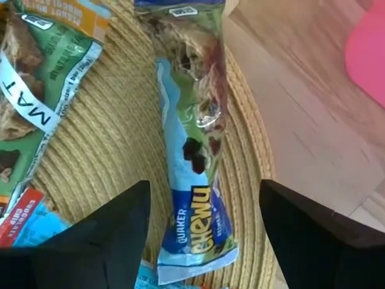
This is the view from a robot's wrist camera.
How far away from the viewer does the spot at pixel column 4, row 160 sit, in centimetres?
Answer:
approximately 10.0 centimetres
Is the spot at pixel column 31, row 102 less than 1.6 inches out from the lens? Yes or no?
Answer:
no
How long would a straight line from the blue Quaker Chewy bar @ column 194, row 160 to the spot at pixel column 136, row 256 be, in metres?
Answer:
approximately 0.044 metres
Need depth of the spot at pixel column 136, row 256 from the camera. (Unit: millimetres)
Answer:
approximately 82 millimetres
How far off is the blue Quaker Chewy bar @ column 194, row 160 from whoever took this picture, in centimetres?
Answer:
approximately 10.9 centimetres
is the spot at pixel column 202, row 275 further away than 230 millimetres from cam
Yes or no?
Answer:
no
